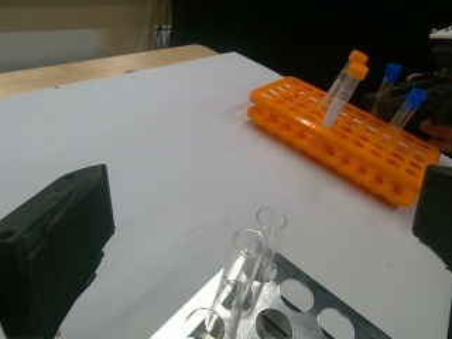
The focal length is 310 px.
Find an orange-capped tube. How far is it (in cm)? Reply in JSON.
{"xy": [356, 72], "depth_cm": 32.8}
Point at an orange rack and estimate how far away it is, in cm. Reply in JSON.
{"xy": [384, 167], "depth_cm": 34.3}
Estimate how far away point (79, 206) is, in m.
0.072
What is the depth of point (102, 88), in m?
0.430
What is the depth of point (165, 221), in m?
0.275
